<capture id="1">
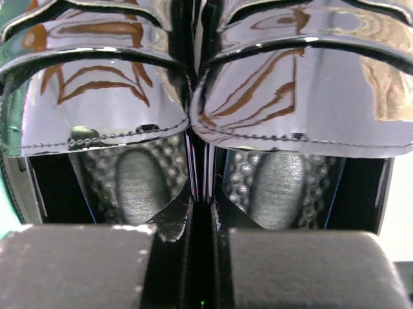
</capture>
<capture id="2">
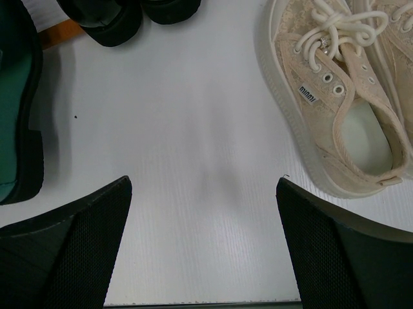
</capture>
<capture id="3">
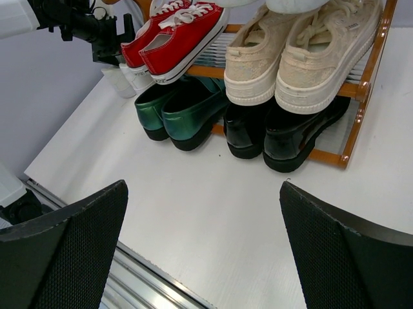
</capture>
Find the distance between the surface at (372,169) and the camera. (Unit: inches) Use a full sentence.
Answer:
The image puts the surface at (372,169) at a depth of 17.0 inches.
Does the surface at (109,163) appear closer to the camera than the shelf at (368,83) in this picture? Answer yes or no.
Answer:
No.
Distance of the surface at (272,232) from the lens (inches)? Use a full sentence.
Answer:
The surface at (272,232) lies at roughly 17.2 inches from the camera.
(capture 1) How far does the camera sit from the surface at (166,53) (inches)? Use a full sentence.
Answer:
Looking through the camera, the surface at (166,53) is about 3.5 inches away.
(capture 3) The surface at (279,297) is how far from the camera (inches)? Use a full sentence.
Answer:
From the lens, the surface at (279,297) is about 15.2 inches away.
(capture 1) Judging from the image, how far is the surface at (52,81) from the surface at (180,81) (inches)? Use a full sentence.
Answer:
A straight line from the surface at (52,81) to the surface at (180,81) would be 1.6 inches long.
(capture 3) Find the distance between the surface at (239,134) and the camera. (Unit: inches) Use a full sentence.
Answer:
The surface at (239,134) is at a depth of 17.7 inches.
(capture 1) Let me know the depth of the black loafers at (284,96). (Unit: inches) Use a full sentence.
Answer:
The black loafers at (284,96) have a depth from the camera of 3.0 inches.
